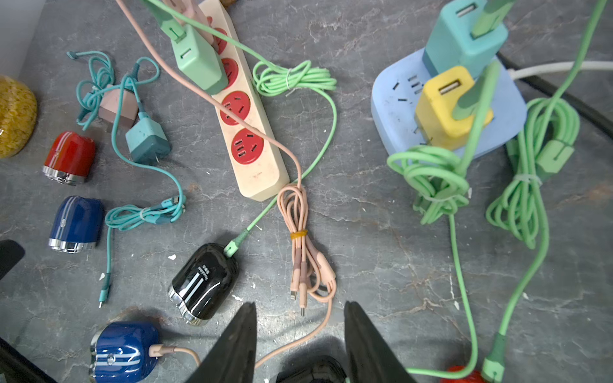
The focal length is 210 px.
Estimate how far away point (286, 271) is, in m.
0.223
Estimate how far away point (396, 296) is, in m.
0.192
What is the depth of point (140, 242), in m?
0.280
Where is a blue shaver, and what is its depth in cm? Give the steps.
Position in the image: (124, 351)
Edges: (90, 352), (148, 352)
Apparent size = 148 - 90 = 58 px
Physical size ~ 6.6 cm
Depth = focal length * physical size / apparent size = 210 * 6.6 / 58 = 23.9 cm
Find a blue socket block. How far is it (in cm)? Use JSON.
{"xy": [395, 109], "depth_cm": 18.6}
